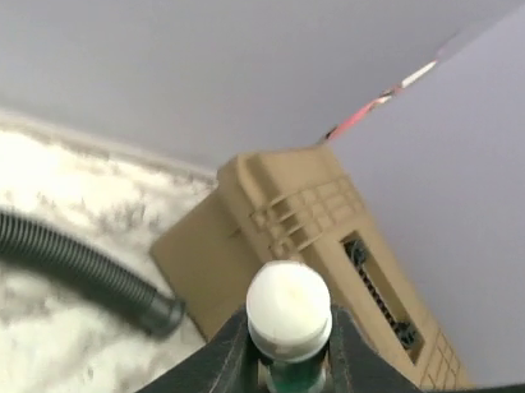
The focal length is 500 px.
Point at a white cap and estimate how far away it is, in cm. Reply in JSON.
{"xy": [289, 296], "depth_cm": 10.9}
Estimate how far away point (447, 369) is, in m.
0.66
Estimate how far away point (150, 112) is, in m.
0.67
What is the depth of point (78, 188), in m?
0.59
